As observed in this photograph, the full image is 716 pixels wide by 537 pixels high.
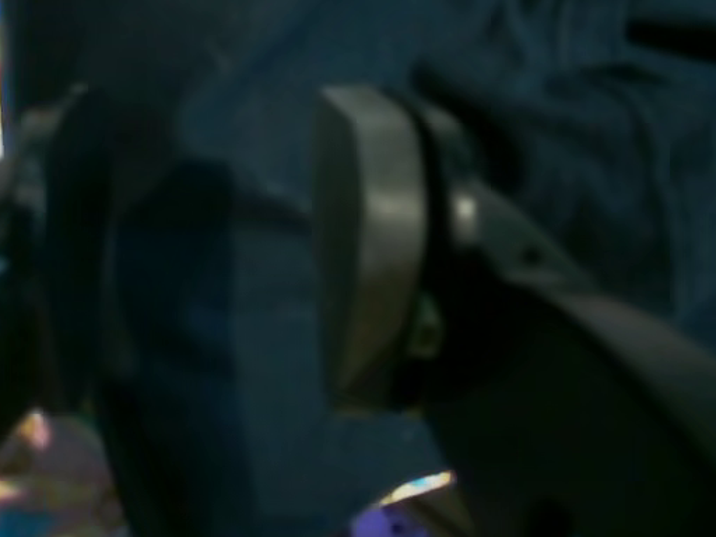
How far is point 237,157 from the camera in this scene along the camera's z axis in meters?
0.171

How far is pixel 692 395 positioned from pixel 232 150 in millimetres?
120

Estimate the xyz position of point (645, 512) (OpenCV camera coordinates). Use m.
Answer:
(0.024, 0.020, 0.072)

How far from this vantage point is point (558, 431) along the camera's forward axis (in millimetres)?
81

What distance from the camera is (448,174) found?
94 mm

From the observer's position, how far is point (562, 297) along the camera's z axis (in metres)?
0.082

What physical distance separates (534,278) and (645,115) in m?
0.155

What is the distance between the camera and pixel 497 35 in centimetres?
20.2

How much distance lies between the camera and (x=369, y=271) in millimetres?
92

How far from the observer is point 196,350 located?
0.173 metres

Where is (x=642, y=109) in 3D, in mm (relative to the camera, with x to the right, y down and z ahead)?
(77, -45, 221)

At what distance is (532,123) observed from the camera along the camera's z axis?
0.673ft

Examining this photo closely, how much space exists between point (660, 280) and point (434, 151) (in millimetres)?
158

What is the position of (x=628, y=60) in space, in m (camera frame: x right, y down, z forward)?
(0.077, -0.061, 0.229)

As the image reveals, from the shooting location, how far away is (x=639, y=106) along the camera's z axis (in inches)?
8.69
